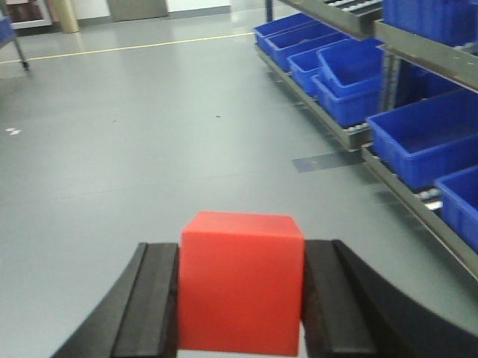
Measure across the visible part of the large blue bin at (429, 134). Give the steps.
Physical span ≈ 25.2 cm
Edge pixels: (419, 102), (443, 175)
Apparent span = sqrt((443 - 419)^2 + (175 - 102)^2) = 77 px
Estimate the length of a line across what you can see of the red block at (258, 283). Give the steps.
Physical span ≈ 3.5 cm
Edge pixels: (179, 279), (302, 286)
Apparent span = sqrt((302 - 179)^2 + (286 - 279)^2) = 123 px
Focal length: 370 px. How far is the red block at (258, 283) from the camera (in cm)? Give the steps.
Depth = focal length * physical span / apparent span = 370 * 3.5 / 123 = 10.5 cm
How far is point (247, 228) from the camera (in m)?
0.109
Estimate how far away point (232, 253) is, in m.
0.105
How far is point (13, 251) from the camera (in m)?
1.632
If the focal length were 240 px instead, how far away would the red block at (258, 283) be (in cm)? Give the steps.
Depth = focal length * physical span / apparent span = 240 * 3.5 / 123 = 6.8 cm
